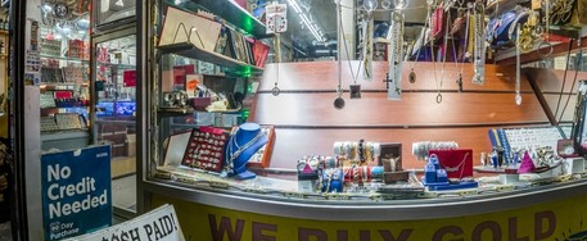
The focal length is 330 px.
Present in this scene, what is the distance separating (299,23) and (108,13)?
5.92 ft

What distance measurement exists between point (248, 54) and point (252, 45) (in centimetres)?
17

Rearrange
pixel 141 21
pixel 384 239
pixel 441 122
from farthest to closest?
pixel 441 122 → pixel 141 21 → pixel 384 239

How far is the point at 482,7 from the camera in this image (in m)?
2.03

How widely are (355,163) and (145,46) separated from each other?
1.39 metres

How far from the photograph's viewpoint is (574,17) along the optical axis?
5.97 feet

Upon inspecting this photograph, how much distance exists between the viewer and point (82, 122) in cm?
327

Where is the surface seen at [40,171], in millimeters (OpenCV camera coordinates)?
(-1489, 299, 2025)

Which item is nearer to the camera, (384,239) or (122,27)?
(384,239)

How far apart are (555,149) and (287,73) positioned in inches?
74.4

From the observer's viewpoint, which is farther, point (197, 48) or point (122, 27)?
point (122, 27)

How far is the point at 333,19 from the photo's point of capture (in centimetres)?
295

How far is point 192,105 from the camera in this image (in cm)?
228

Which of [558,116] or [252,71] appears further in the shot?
[252,71]

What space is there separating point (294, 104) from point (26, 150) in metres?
1.63

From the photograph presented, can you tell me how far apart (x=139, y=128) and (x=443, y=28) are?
2.37 meters

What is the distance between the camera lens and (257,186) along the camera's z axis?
179cm

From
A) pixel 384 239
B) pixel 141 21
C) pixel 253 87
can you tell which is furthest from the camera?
pixel 253 87

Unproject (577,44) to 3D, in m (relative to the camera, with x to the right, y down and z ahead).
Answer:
(1.79, -0.48, 1.93)

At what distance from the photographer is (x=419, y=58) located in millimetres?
2890

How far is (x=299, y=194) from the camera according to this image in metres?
1.69

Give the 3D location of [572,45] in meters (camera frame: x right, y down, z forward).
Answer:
(1.79, -0.48, 1.97)

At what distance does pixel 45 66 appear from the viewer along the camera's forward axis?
312cm
